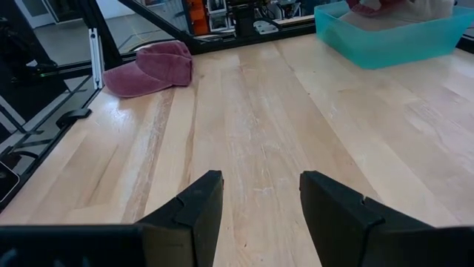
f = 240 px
the maroon hat near column 160, row 70 along-axis offset from fingertips (cm):
41.0
side shift to align with the maroon hat near column 160, row 70 (cm; count right as positive):
-17.1
the maroon hat near column 160, row 70 offset above or below gripper aim (wrist camera) (cm; use signs: + is up):
+0.9
